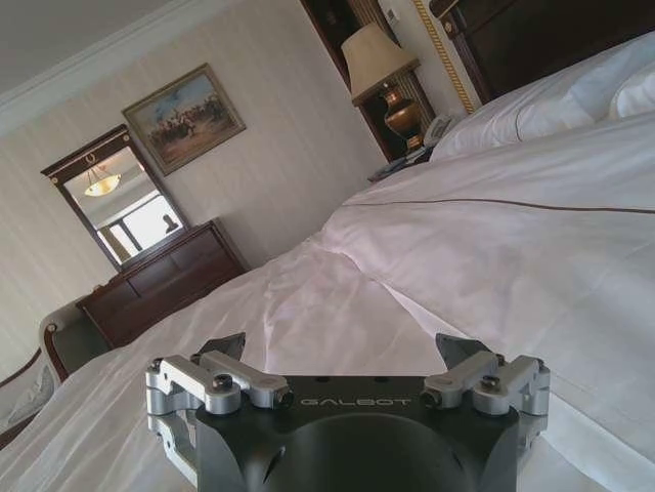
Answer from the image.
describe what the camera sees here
A tilted view of a hotel-style bedroom from above a white-covered bed, with a dark wood dresser, mirror and framed painting along the wall and a black gripper in the foreground.
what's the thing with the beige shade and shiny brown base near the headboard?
a table lamp
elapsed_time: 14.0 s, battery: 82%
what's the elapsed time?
The elapsed time is 14.0 s.
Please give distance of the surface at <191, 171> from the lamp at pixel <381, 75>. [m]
About 1.88m.
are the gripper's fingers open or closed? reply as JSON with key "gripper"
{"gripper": "open"}
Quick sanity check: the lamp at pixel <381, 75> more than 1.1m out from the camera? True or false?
True.
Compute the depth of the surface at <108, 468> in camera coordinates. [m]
About 0.60m.
